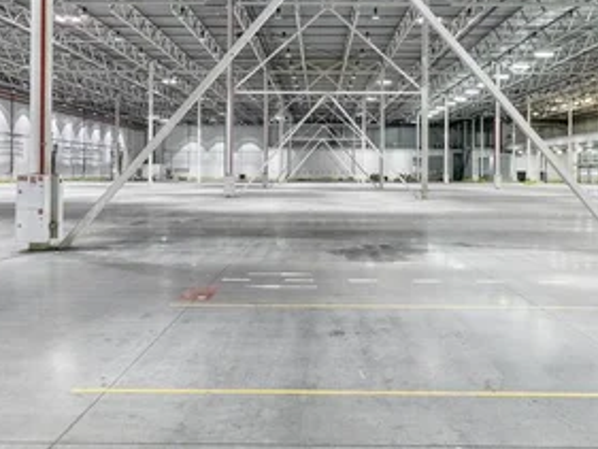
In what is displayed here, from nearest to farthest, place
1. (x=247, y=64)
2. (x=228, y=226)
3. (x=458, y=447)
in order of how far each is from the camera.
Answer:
(x=458, y=447) < (x=228, y=226) < (x=247, y=64)

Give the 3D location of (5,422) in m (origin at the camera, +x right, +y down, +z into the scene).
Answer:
(-1.67, 1.11, 3.80)

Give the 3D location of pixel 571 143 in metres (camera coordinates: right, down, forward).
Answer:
(26.51, -7.93, 60.65)

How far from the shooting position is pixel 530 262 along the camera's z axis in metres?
10.1

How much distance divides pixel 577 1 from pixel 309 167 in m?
49.7

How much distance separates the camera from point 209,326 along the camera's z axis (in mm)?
6050

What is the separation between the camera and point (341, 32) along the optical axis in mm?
36171

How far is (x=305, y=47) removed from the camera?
40962 millimetres

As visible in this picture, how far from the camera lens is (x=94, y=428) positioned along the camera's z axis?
146 inches

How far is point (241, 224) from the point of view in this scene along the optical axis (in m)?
16.6

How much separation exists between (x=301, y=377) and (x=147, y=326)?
80.2 inches

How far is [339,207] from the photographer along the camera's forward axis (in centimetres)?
2411

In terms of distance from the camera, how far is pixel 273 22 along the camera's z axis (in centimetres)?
3373

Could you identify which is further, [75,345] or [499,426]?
[75,345]

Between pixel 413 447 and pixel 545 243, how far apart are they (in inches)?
405

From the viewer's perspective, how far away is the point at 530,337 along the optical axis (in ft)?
18.6

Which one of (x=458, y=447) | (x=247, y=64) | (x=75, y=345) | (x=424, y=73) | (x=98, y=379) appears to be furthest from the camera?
(x=247, y=64)

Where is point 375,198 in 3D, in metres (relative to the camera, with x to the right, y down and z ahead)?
(3.80, -1.32, 31.25)

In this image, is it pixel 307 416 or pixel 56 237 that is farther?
pixel 56 237

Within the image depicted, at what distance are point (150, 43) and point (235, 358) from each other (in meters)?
36.3

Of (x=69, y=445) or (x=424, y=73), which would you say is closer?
(x=69, y=445)

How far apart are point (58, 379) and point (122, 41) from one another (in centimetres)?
3723

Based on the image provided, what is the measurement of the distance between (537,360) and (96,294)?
16.0 feet
